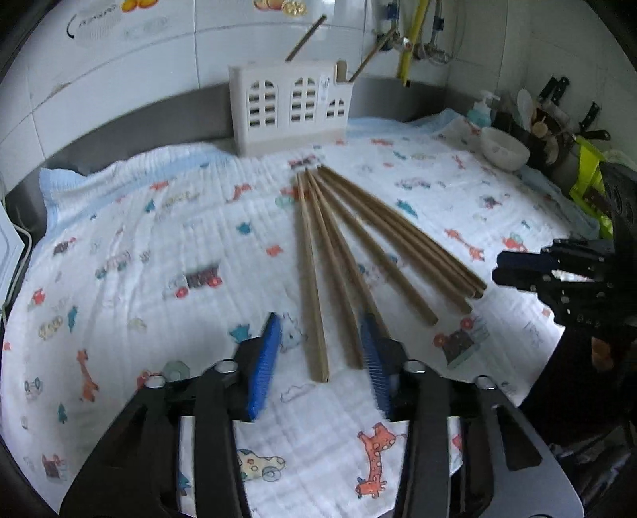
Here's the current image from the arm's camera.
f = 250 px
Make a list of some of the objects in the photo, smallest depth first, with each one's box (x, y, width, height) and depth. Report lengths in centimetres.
1. wooden chopstick: [297, 173, 33, 210], 16.8 cm
2. wooden chopstick: [316, 185, 122, 141], 18.0 cm
3. wooden chopstick: [320, 166, 167, 132], 19.2 cm
4. wooden chopstick: [316, 186, 73, 151], 19.2 cm
5. wooden chopstick: [303, 173, 60, 195], 19.5 cm
6. wooden chopstick: [321, 177, 151, 136], 19.6 cm
7. white plastic basket: [229, 61, 124, 95], 29.3 cm
8. white bowl: [480, 127, 50, 45], 35.3 cm
9. soap pump bottle: [467, 90, 33, 38], 42.5 cm

